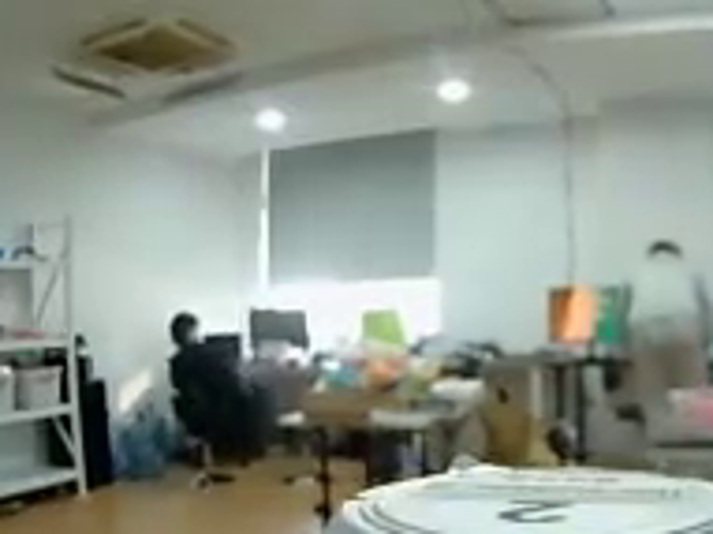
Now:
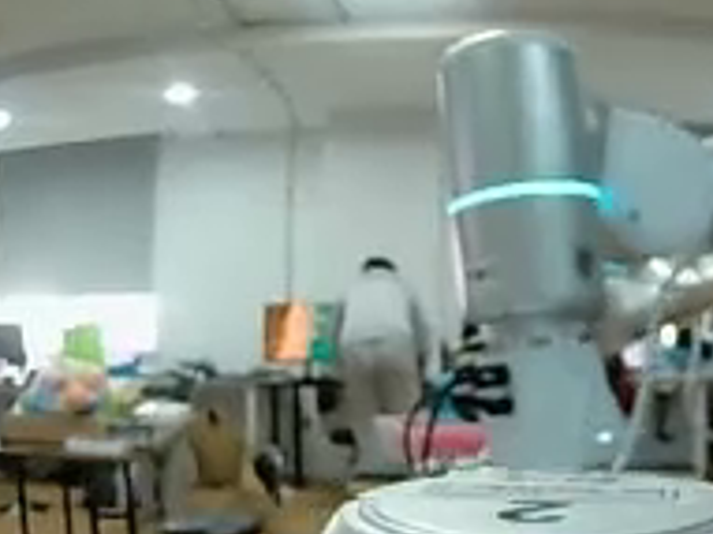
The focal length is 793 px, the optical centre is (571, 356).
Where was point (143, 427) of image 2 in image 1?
[443, 402]
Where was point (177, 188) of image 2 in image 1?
[455, 179]
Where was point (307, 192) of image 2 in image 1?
[586, 179]
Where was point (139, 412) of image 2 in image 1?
[437, 389]
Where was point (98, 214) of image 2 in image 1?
[377, 205]
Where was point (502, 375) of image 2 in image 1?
out of view
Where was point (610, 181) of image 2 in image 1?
out of view
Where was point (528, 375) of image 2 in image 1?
out of view
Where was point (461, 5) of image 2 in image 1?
out of view
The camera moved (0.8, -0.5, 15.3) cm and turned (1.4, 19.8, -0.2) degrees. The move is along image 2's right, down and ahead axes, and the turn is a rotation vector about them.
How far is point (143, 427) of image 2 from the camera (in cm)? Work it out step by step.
Match in image 1: (443, 402)
Lens distortion: too large to triangulate
Depth ≈ 206.7 cm
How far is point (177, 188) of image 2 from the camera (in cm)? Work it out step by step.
Match in image 1: (455, 179)
Lens distortion: too large to triangulate
Depth ≈ 451.0 cm
